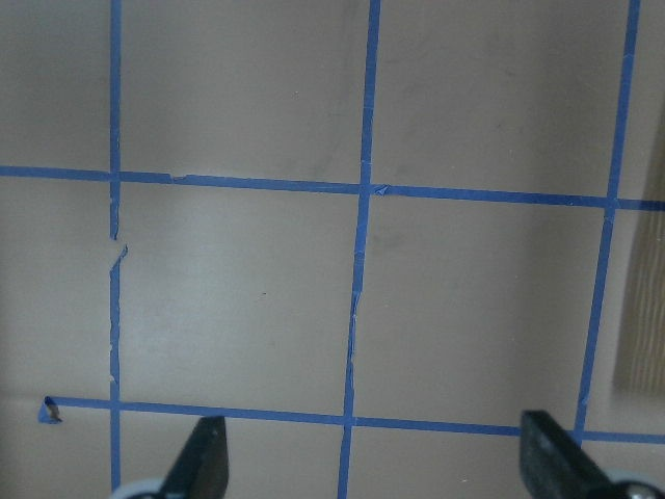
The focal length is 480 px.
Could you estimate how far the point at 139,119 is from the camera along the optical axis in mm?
464

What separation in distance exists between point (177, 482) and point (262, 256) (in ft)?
1.230

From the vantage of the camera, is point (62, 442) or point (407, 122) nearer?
point (407, 122)

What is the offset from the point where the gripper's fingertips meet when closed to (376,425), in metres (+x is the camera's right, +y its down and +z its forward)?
(0.032, 0.126, 0.342)

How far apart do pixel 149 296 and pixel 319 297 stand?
17.3 centimetres

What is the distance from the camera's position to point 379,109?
457mm

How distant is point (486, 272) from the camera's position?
47.7 centimetres

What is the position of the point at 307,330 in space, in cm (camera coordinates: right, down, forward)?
(-2.8, 8.2, 49.0)

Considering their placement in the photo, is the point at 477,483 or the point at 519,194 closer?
the point at 519,194

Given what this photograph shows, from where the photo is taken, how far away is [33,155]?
0.472m

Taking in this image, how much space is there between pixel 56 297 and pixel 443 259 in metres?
0.393

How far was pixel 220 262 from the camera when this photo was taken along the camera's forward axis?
1.583 ft

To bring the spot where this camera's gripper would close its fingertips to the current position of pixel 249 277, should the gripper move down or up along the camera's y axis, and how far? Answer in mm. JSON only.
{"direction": "up", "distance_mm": 30}

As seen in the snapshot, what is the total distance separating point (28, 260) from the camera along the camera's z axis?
0.487 metres

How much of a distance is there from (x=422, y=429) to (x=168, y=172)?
36.6cm

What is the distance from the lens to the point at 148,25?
0.452m

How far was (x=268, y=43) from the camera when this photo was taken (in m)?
0.451

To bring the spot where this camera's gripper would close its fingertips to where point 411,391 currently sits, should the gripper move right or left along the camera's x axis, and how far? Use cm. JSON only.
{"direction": "right", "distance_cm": 6.8}

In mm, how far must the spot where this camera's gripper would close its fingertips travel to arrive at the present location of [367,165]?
335

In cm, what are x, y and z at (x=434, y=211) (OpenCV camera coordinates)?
(9.7, -3.7, 47.0)

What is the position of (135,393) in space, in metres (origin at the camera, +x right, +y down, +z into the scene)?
(-0.208, 0.150, 0.505)

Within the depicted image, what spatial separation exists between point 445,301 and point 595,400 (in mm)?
188

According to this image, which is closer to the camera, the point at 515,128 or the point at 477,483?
the point at 515,128

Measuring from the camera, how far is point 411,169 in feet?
1.524

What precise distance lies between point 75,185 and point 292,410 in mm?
314
